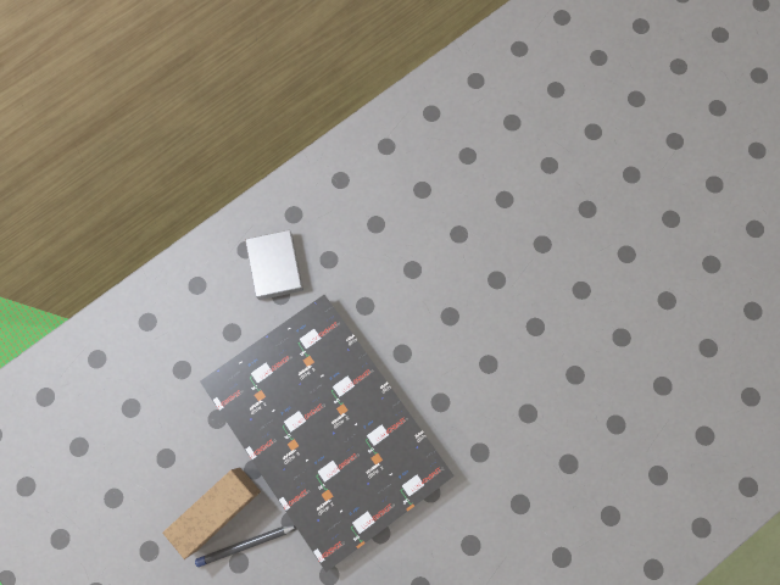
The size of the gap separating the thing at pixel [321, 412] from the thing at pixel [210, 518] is 0.5 inches.
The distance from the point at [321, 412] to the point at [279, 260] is 5.9 inches.
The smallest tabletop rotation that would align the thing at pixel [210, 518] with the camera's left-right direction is 43°.
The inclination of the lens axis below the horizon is 79°.
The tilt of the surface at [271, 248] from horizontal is 0°.
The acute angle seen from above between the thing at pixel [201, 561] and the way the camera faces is 72°.
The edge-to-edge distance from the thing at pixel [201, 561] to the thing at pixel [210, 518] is 0.2 inches.
